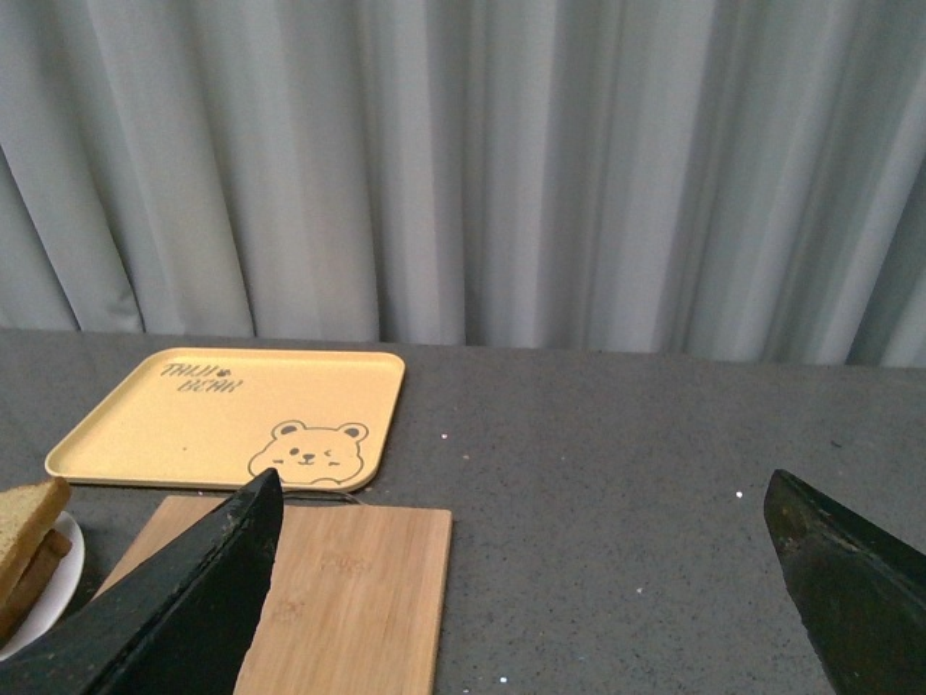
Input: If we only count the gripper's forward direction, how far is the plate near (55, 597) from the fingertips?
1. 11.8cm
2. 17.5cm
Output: 2
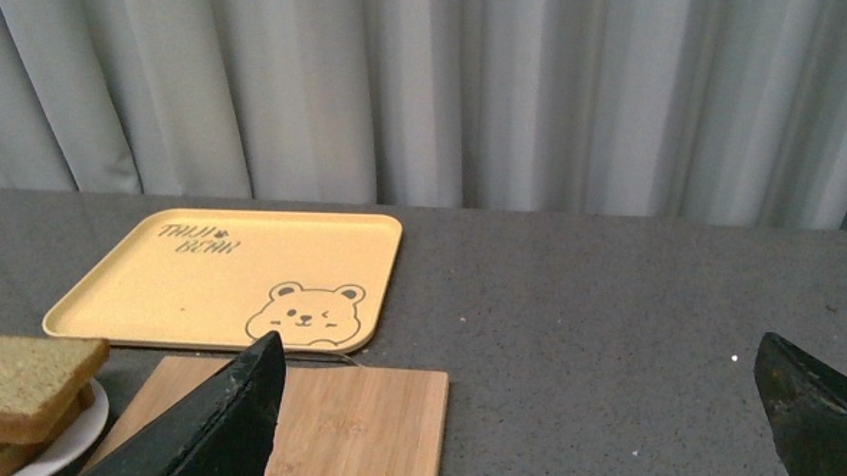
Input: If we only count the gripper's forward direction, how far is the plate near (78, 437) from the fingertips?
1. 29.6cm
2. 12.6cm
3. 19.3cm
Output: 3
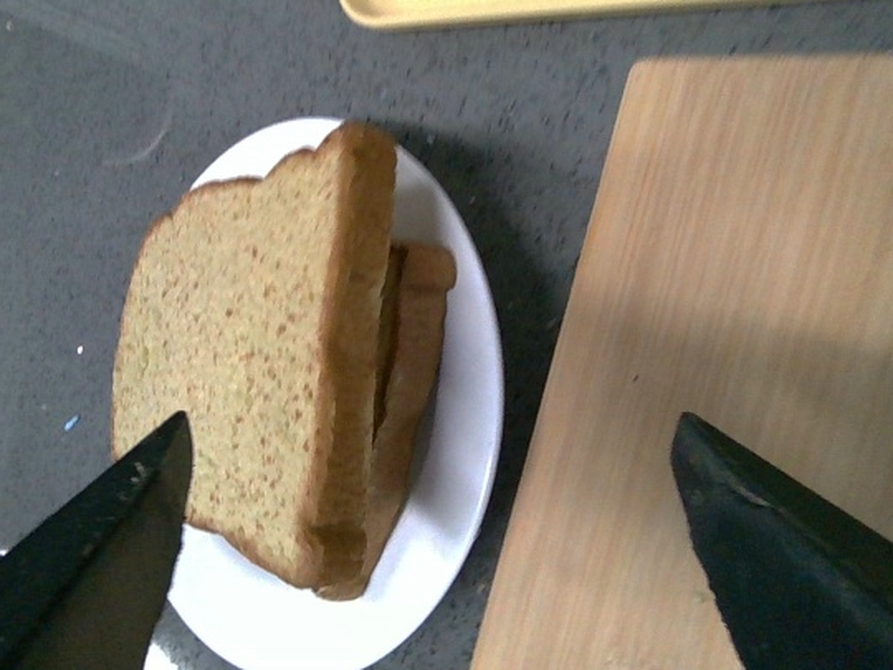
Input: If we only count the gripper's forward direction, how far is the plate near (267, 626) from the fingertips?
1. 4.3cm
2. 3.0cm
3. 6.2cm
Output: 3
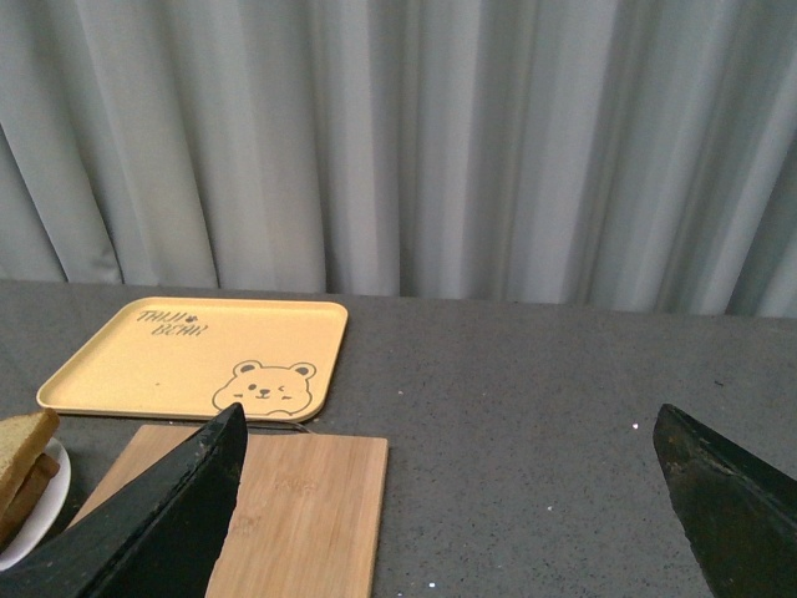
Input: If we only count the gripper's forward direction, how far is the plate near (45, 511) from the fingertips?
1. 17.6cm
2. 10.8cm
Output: 1
